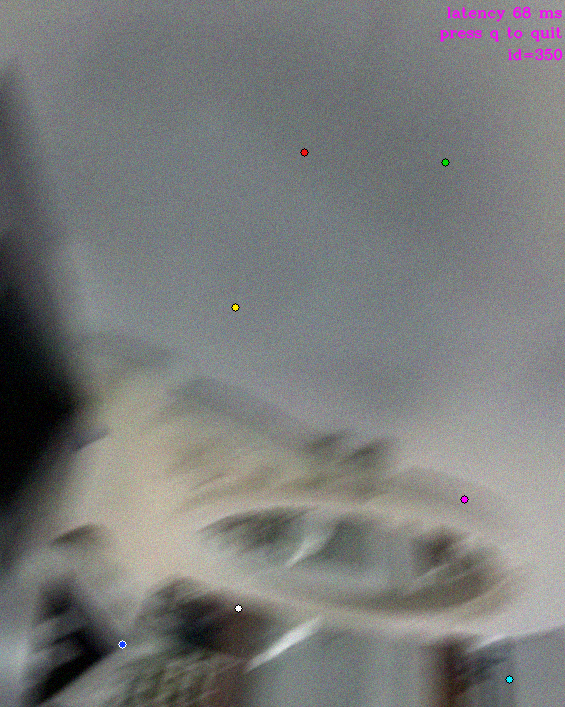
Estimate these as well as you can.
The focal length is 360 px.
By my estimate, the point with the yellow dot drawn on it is 360 millimetres from the camera.
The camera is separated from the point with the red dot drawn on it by 270 millimetres.
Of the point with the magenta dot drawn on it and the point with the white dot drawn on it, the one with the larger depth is the point with the white dot drawn on it.
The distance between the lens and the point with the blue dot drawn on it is 109 millimetres.
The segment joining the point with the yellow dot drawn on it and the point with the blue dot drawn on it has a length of 301 millimetres.
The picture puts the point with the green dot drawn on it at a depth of 257 millimetres.
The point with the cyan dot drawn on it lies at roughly 3177 millimetres from the camera.
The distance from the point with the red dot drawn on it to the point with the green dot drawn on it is 109 millimetres.
